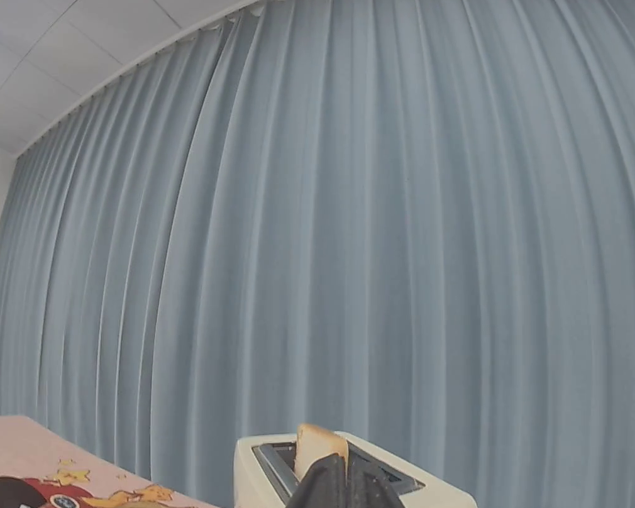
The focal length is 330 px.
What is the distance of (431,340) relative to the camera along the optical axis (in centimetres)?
75.7

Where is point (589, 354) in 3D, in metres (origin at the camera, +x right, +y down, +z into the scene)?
(0.636, 0.221, 0.587)

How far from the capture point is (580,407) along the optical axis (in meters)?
0.562

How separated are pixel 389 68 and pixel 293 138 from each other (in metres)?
0.437

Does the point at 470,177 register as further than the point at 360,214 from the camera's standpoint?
No

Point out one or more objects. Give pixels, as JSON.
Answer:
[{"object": "bread", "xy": [314, 444]}]

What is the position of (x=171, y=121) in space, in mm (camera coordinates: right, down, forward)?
(-758, -699, 1603)

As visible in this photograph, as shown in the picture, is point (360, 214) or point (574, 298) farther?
point (360, 214)

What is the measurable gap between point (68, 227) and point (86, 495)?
1946 millimetres

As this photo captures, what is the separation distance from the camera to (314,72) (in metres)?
1.242

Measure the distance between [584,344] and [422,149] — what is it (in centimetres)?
69.6

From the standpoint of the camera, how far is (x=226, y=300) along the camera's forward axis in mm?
1111

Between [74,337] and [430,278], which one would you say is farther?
[74,337]

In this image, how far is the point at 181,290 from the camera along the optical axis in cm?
117.0

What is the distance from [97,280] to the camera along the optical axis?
1487 millimetres

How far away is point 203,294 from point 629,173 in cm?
134.1

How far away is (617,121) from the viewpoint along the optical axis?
2.126 ft

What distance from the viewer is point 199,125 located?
56.49 inches
